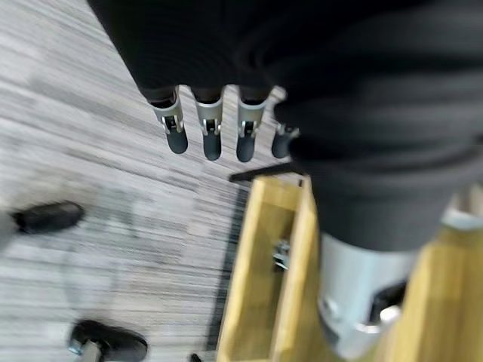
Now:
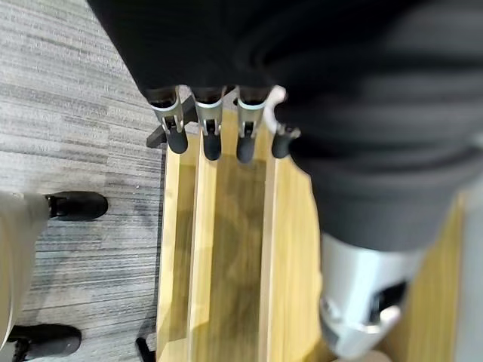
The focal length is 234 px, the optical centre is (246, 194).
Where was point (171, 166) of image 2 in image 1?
[254, 202]
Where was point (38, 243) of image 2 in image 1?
[134, 252]
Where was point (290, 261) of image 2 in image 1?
[408, 298]
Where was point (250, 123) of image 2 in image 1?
on the gripper
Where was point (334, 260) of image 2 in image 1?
on the gripper
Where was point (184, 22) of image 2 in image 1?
on the gripper
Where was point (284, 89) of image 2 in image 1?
on the gripper
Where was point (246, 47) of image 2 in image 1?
on the gripper
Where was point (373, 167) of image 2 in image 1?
on the gripper
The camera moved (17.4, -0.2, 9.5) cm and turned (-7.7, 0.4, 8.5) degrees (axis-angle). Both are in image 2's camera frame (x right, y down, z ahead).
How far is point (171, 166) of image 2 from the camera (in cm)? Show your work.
Match in image 1: (254, 202)
Lens distortion: small
With the camera's turn undone = (254, 202) rotated by (7.7, -0.4, -8.5) degrees = (251, 169)
Disparity in x = 251 - 171 = 80 px
Pixels from centre = 251 - 246 = 5 px
Depth = (focal length · move right - pixels from centre · move ahead) / disparity = (234 · 17.4 - 5 · 9.5) / 80 = (4071.6 - 47.5) / 80 = 4024.1 / 80 = 50.3 cm
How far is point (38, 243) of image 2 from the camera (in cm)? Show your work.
Match in image 1: (134, 252)
Lens distortion: small
With the camera's turn undone = (134, 252) rotated by (7.7, -0.4, -8.5) degrees = (142, 235)
Disparity in x = 142 - 38 = 104 px
Pixels from centre = 142 - 246 = -104 px
Depth = (focal length · move right - pixels from centre · move ahead) / disparity = (234 · 17.4 - (-104) · 9.5) / 104 = (4071.6 - (-988)) / 104 = 5059.6 / 104 = 48.7 cm
